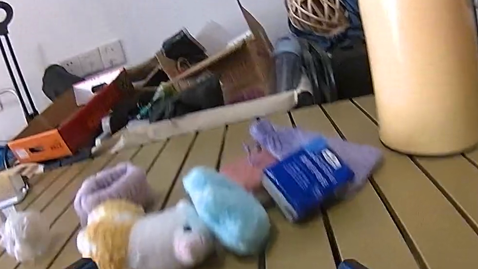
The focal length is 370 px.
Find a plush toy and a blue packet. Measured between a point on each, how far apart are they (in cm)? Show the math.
Plush toy: at (132, 246), depth ≈ 28.6 cm
Blue packet: at (309, 177), depth ≈ 32.7 cm
Offset across the image ≈ 16.2 cm
Depth offset = 32.7 - 28.6 = 4.1 cm
Distance = √(offset across the image² + depth offset²) = √(16.2² + 4.1²) = 16.7 cm
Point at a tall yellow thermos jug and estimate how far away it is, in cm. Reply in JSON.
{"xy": [415, 2], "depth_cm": 30.3}
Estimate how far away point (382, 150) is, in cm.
41.8
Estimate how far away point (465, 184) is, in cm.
29.6
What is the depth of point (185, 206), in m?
0.308
